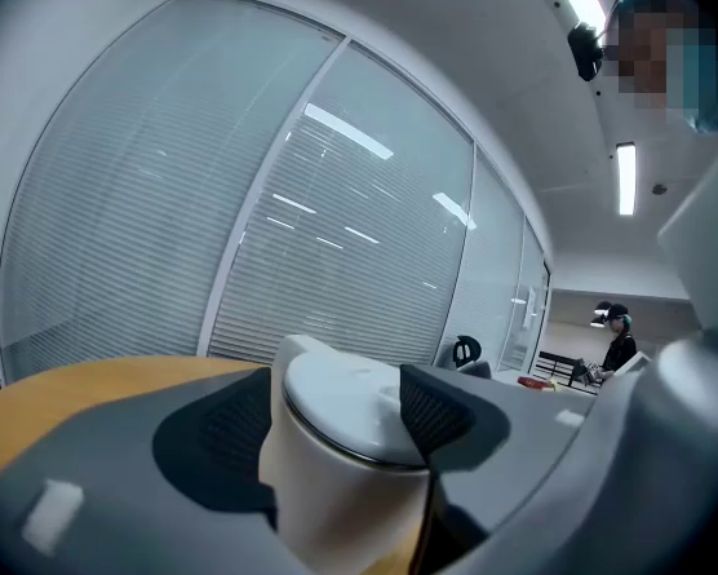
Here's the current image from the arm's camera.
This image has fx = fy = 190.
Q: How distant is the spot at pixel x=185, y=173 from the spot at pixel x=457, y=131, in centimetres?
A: About 153.9 cm.
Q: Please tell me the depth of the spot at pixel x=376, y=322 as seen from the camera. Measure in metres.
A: Looks like 0.832 m.
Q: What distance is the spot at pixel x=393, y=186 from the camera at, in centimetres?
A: 80.2 cm or so.
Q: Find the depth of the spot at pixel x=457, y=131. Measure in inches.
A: Its depth is about 40.4 in.
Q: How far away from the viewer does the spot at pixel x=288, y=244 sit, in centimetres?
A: Roughly 62.1 cm.
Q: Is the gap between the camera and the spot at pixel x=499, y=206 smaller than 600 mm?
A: No.
